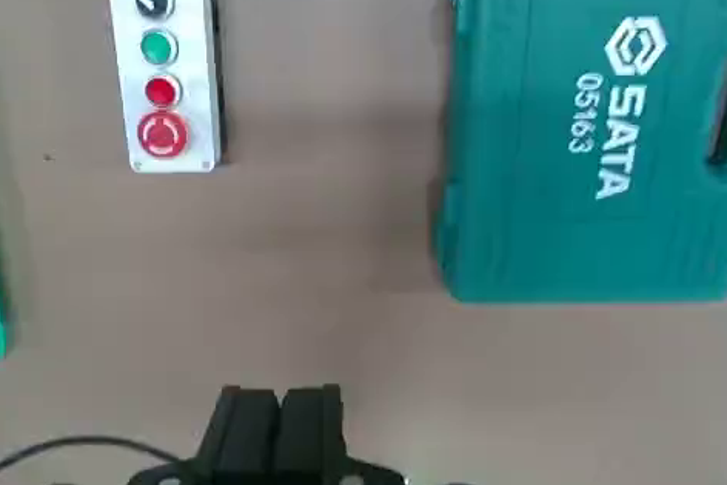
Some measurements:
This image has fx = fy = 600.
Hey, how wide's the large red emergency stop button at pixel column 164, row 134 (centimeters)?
Approx. 3.9 cm
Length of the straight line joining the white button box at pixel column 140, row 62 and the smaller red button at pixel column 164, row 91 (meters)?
Approx. 0.029 m
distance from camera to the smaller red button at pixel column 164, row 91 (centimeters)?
Approx. 46.3 cm
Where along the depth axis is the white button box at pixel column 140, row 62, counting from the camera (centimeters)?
Approx. 46.2 cm
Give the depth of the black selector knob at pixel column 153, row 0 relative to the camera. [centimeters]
Approx. 43.7 cm
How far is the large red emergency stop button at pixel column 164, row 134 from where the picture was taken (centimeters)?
Approx. 47.5 cm
